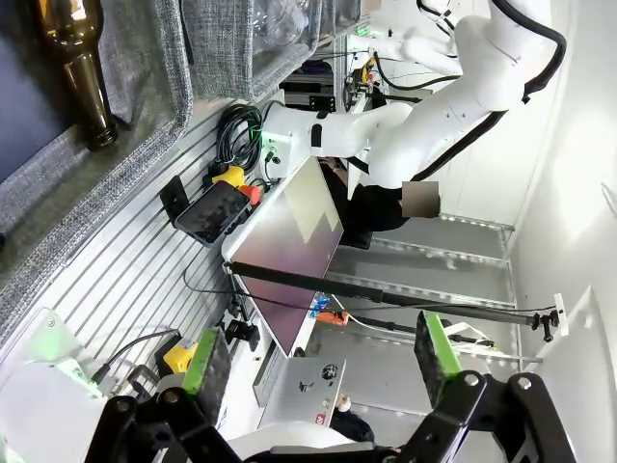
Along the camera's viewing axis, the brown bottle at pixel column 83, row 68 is 17 centimetres out.
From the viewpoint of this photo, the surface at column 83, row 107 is 19 centimetres away.
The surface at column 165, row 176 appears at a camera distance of 55 centimetres.
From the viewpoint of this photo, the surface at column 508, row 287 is 329 centimetres away.
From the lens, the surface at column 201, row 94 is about 31 centimetres away.
